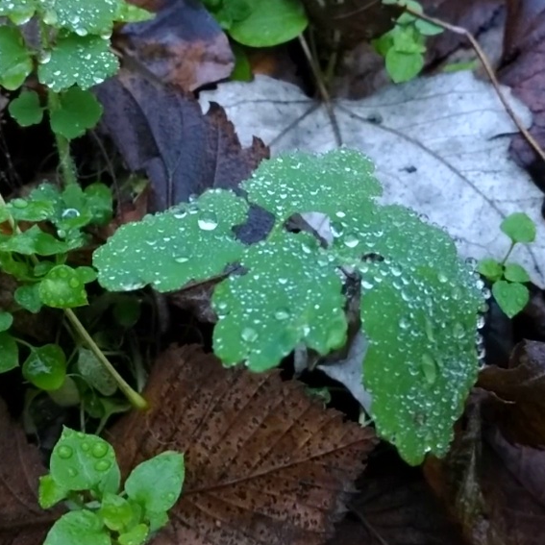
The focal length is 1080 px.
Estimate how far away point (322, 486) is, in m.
0.206
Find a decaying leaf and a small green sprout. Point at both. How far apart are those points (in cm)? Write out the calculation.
Decaying leaf: at (413, 152), depth ≈ 25.9 cm
Small green sprout: at (316, 286), depth ≈ 18.2 cm
Difference in the image plane ≈ 4.0 cm
Depth difference = 25.9 − 18.2 = 7.7 cm
Straight-line distance = √(difference in the image plane² + depth difference²) = √(4.0² + 7.7²) = 8.7 cm
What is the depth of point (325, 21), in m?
0.269
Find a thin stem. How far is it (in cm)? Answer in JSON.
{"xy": [521, 128], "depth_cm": 26.0}
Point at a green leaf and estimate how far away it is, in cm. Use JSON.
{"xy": [175, 245], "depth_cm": 19.4}
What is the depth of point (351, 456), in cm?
20.6
